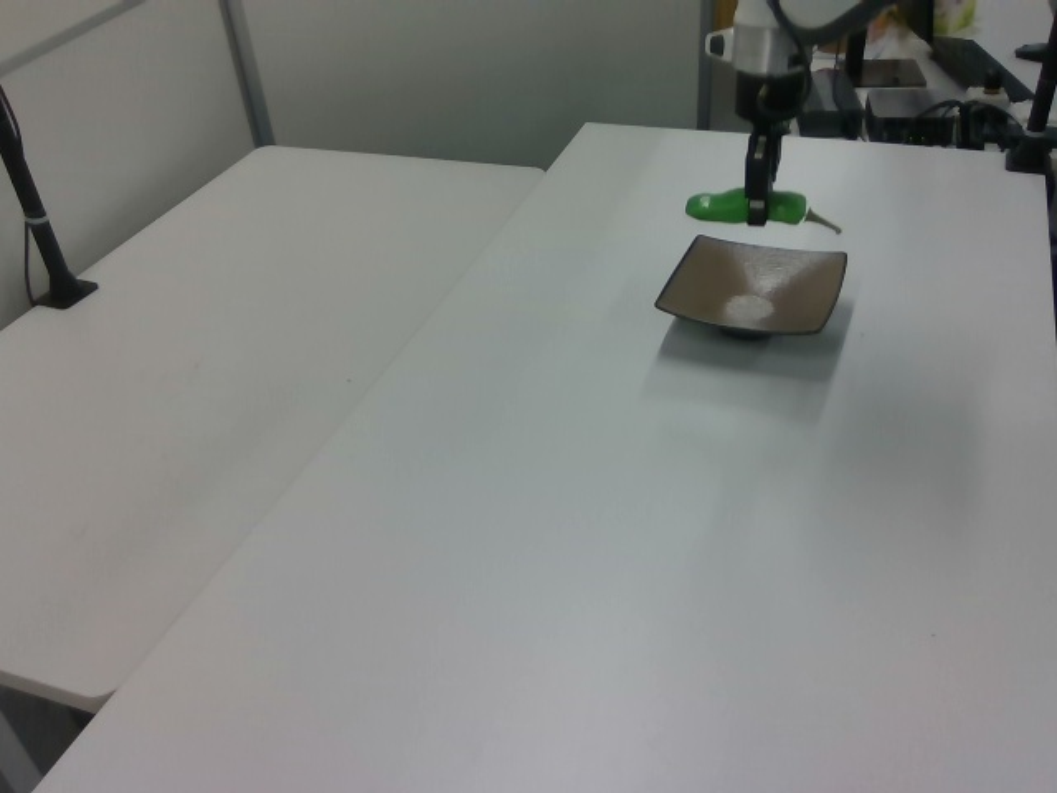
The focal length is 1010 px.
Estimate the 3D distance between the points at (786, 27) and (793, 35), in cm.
1.1
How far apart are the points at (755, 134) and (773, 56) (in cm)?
8.9
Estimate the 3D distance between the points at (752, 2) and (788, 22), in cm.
11.6
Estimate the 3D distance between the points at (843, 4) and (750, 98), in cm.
19.7
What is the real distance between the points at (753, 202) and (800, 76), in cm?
14.8
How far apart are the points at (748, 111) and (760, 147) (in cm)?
4.3
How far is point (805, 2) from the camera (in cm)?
95.1
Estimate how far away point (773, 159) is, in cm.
116.7
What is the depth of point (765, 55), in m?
1.090
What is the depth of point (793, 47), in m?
1.084
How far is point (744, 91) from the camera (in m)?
1.133
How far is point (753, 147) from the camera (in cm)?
115.0
